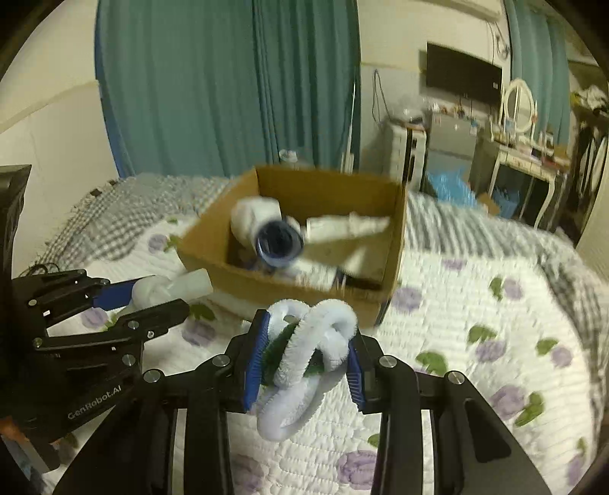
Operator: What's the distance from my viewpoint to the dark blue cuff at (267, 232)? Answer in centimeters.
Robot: 22.6 cm.
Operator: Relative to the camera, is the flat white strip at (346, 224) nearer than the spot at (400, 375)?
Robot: No.
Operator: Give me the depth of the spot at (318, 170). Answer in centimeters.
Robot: 30.4 cm.
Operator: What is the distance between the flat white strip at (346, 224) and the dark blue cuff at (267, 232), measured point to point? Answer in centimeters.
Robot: 11.2 cm.
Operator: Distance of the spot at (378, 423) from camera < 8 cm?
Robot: No.
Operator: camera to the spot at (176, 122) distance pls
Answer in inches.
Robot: 40.3 in.
